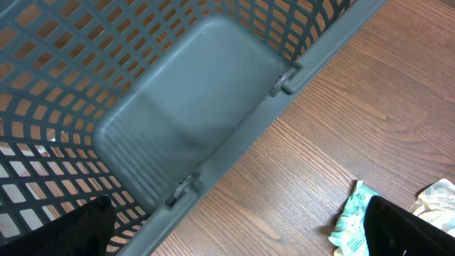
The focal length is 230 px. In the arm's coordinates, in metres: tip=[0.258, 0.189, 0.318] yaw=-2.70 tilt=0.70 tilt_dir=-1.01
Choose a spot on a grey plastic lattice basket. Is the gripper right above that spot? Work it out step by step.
Grey plastic lattice basket: at (143, 94)
Where the gripper would land: (246, 191)
Offset right in the image ≈ -0.197 m
Offset up in the image ≈ 0.178 m
Image right, in the arm's axes = (cos(yaw), sin(yaw)) = (cos(-2.70), sin(-2.70)) = (-0.904, -0.427)
Image up, in the arm's axes = (-sin(yaw), cos(yaw)) = (0.427, -0.904)
Move = offset right · image right + offset up · image up = -0.197 · (-0.904, -0.427) + 0.178 · (0.427, -0.904) = (0.254, -0.077) m
New position = tip + move = (0.258, 0.189) + (0.254, -0.077) = (0.512, 0.112) m
Length of the move = √(0.254² + (-0.077)²) = 0.265 m
Lined up (within 0.02 m)? 0.265 ≥ 0.02, so no
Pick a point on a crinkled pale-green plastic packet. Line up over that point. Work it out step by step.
Crinkled pale-green plastic packet: at (346, 237)
Where the gripper would land: (246, 191)
Offset right in the image ≈ 0.150 m
Offset up in the image ≈ -0.066 m
Image right, in the arm's axes = (cos(yaw), sin(yaw)) = (cos(-2.70), sin(-2.70)) = (-0.904, -0.427)
Image up, in the arm's axes = (-sin(yaw), cos(yaw)) = (0.427, -0.904)
Move = offset right · image right + offset up · image up = 0.150 · (-0.904, -0.427) + (-0.066) · (0.427, -0.904) = (-0.164, -0.004) m
New position = tip + move = (0.258, 0.189) + (-0.164, -0.004) = (0.094, 0.185) m
Length of the move = √((-0.164)² + (-0.004)²) = 0.164 m
Lined up before the move (within 0.02 m)? 0.164 ≥ 0.02, so no
